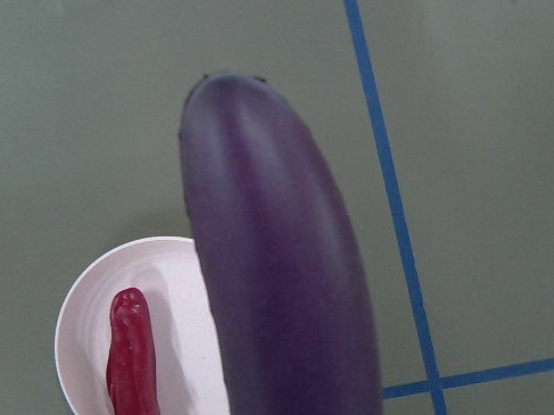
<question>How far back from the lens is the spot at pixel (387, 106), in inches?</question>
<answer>16.7 in</answer>
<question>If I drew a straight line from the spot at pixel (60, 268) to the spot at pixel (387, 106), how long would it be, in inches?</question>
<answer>12.3 in</answer>
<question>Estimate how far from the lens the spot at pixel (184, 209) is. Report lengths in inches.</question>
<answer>17.6 in</answer>
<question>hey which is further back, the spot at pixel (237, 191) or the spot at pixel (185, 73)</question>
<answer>the spot at pixel (185, 73)</answer>
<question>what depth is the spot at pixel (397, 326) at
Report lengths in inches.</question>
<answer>17.2 in</answer>
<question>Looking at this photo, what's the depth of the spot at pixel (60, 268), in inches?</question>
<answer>18.2 in</answer>
